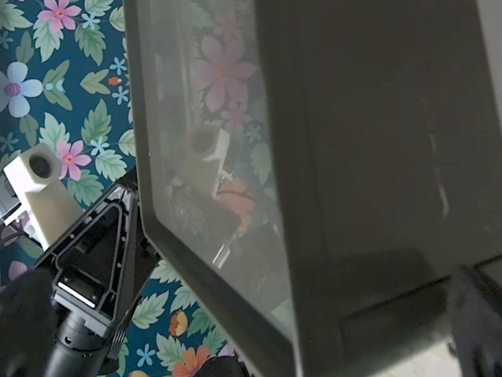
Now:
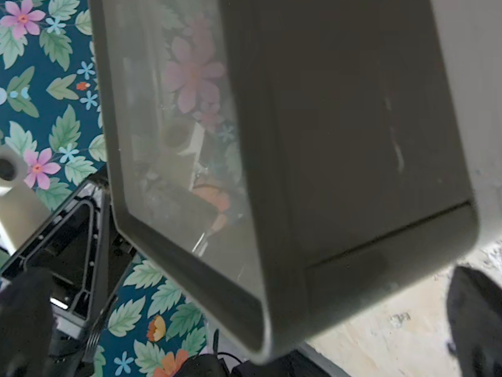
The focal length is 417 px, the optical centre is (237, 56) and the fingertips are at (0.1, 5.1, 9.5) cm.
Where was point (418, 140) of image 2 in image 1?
[464, 181]
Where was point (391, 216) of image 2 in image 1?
[434, 263]
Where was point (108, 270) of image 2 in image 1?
[134, 273]
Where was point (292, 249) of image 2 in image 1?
[325, 271]
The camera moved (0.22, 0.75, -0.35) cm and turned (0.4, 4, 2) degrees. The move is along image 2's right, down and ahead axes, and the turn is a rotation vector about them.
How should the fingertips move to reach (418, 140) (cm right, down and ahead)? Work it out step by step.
In image 1: (464, 181)
Lens distortion: small, but non-square pixels can throw off triangulation
Depth ≈ 11.4 cm
Right of the camera = (x - centre x) · depth / focal length = (418 - 237) · 11.4 / 417 = 4.9 cm
Down from the camera = (y - centre y) · depth / focal length = (140 - 56) · 11.4 / 417 = 2.3 cm
From the fingertips = (right, down, depth) - fingertips = (4.9, 2.3, 11.4) - (0.1, 5.1, 9.5) = (4.8, -2.8, 1.9) cm
Between the fingers? no
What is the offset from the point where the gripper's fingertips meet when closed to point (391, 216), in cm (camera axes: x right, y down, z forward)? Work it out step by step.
In image 1: (434, 263)
Lens distortion: small
With the camera's turn undone = (434, 263) rotated by (-0.4, -4, -2) degrees = (407, 254)
Parallax in y = 254 - 216 = 38 px
Pixels from centre = 254 - 56 = 198 px
Depth = (focal length · move down - pixels from centre · move ahead) / parallax = (417 · 0.75 - 198 · (-0.35)) / 38 = (312.75 - (-69.3)) / 38 = 382.05 / 38 = 10.1 cm
Right of the camera ≈ 3.7 cm
Down from the camera ≈ 3.6 cm
From the fingertips = (right, down, depth) - fingertips = (3.7, 3.6, 10.1) - (0.1, 5.1, 9.5) = (3.6, -1.5, 0.6) cm
Between the fingers? maybe
